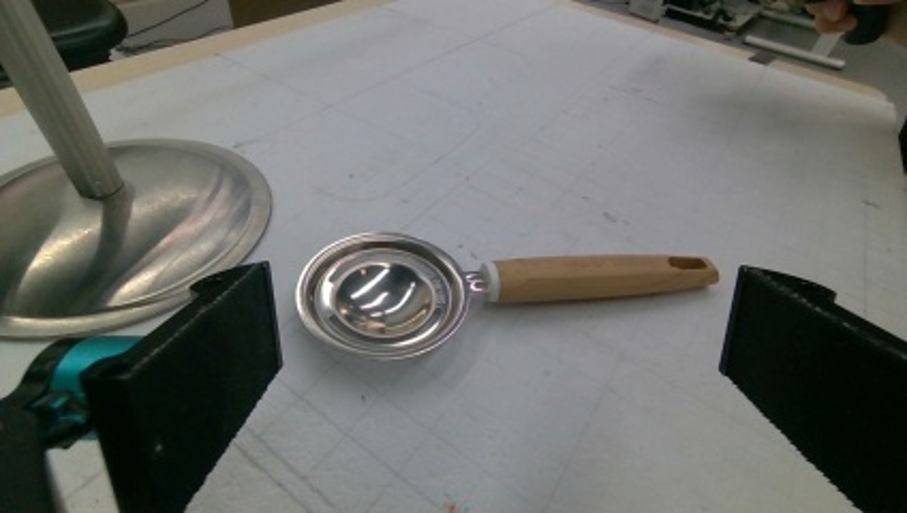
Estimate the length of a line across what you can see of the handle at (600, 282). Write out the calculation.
Actual size ~ 1.9 cm
Endpoints: (599, 256), (601, 297)
Apparent size = sqrt((601 - 599)**2 + (297 - 256)**2) = 41 px
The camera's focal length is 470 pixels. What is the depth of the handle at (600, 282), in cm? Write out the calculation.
Distance from the camera = focal length * actual size / apparent size = 470 * 1.9 / 41 = 21.8 cm
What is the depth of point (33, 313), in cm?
18.4
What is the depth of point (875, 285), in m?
0.26
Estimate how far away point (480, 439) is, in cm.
17.1
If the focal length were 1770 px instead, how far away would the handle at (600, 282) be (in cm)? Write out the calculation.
Distance from the camera = focal length * actual size / apparent size = 1770 * 1.9 / 41 = 82.0 cm
